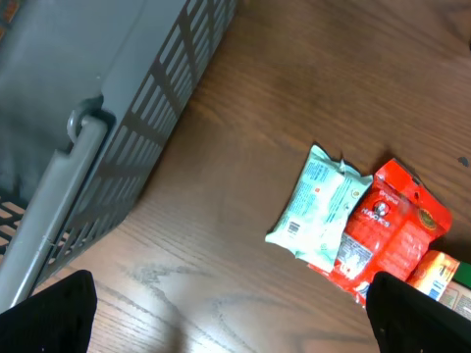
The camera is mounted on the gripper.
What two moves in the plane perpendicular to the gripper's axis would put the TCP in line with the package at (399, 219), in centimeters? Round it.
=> 20 cm to the right and 13 cm down
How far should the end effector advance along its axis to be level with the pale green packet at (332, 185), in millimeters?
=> 265 mm
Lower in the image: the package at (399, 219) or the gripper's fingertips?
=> The gripper's fingertips
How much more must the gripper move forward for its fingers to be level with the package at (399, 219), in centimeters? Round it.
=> 24 cm
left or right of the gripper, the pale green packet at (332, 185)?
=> Right
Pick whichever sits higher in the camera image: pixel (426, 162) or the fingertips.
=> Pixel (426, 162)
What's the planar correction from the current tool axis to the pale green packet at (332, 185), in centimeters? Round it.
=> 12 cm to the right and 10 cm down
